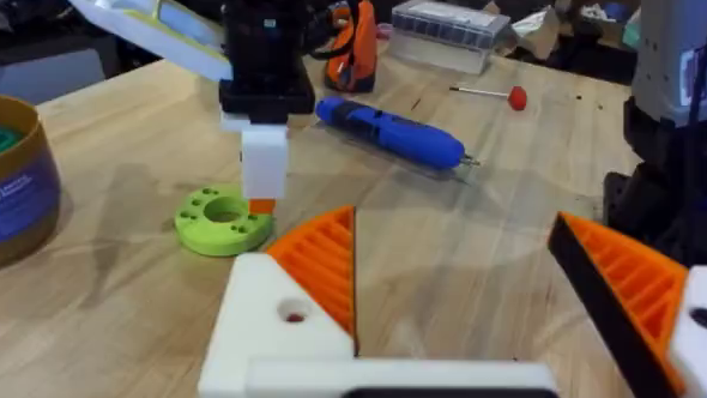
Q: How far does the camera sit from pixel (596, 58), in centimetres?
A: 143.8 cm
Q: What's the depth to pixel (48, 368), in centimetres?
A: 28.9 cm
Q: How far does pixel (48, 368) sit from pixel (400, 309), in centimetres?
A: 25.4 cm
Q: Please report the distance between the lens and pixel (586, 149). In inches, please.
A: 24.4 in
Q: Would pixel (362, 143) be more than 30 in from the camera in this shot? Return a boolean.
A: False
